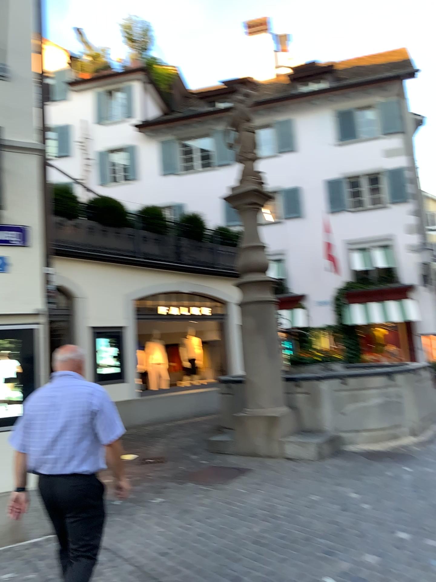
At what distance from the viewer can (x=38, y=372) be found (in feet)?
15.4

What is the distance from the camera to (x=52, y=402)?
2.74 metres

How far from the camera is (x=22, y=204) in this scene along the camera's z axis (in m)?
4.72

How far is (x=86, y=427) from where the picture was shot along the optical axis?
2.78m

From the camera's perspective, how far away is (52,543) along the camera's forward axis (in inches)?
158

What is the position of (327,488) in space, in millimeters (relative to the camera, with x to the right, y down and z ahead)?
(1090, 2019, 4773)

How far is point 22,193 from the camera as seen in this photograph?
4.72 m

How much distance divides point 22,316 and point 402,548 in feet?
12.2

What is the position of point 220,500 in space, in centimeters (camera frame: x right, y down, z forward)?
(3, 207, 463)

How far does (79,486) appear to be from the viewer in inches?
106

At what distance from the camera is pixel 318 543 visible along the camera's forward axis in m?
3.67

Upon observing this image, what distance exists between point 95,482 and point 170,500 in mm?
2164

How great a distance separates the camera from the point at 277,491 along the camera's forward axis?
4805mm

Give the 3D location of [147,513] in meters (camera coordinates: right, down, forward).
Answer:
(-0.64, 2.11, 4.44)
